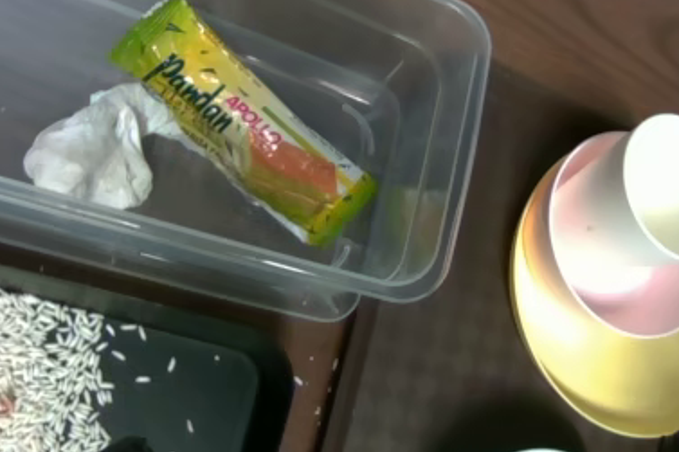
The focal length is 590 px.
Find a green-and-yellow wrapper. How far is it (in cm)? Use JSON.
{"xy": [285, 166], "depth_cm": 29.4}
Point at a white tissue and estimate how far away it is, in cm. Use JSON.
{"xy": [85, 161], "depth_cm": 24.6}
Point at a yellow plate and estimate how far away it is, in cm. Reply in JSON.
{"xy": [638, 384], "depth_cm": 36.7}
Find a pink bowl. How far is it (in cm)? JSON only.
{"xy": [645, 301], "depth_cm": 34.3}
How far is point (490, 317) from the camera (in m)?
0.344
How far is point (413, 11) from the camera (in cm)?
25.7
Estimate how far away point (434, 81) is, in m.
0.278
